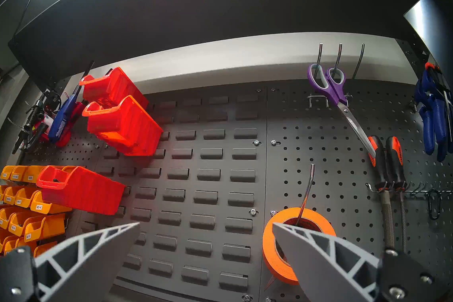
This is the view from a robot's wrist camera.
Prompt: If you guide a person facing the camera toward the red bin @ <79, 189> by clock directions, with 12 straight ahead, is it closer to 3 o'clock or 9 o'clock?
Response: 3 o'clock

Prompt: Would the orange tape roll appear on the right or left if this photo were shown mirrored?
Response: left

Prompt: With 12 o'clock as straight ahead, which is closer to the direction of the orange tape roll for a viewer at the camera looking where it looks: 9 o'clock or 3 o'clock?
Response: 3 o'clock

Prompt: Which side border of the image, left or right, has more space between it and the red bin @ <79, 189>?
Response: right

